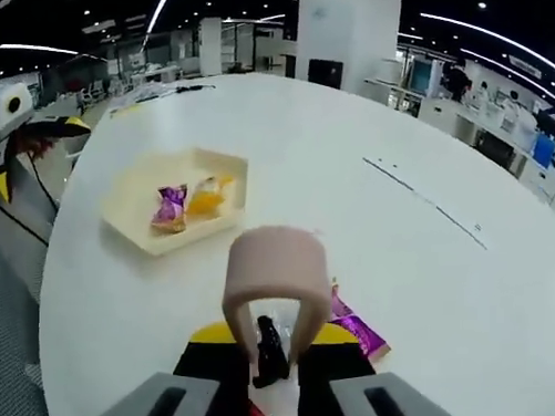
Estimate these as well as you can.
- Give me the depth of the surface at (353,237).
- approximately 266 millimeters
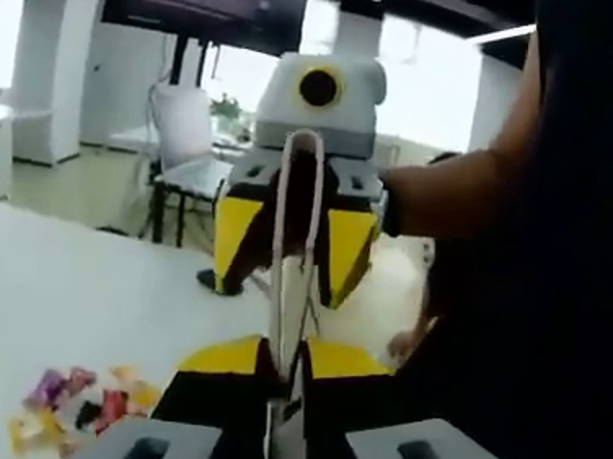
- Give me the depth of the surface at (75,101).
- approximately 3386 millimeters
